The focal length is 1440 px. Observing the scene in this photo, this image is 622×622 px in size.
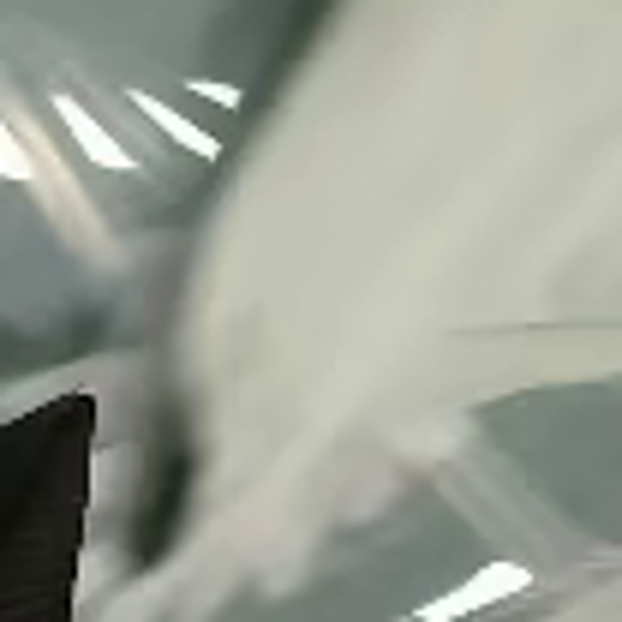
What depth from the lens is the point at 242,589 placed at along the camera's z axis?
9.18 inches

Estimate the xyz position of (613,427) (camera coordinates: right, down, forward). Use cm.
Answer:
(6.1, 2.4, 29.0)

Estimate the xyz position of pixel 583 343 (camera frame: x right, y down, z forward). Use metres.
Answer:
(0.048, 0.006, 0.251)

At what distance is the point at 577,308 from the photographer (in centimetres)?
23.9

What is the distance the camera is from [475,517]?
27.3 centimetres

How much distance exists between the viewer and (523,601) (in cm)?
32.5

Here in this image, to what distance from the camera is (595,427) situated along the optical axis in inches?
11.13

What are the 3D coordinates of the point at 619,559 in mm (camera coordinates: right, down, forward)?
(74, 60, 346)

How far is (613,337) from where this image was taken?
25.8 cm

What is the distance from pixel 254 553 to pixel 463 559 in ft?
0.228

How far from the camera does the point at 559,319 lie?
0.780 ft

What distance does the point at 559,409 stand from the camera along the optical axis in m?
0.264

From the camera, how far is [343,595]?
10.21 inches
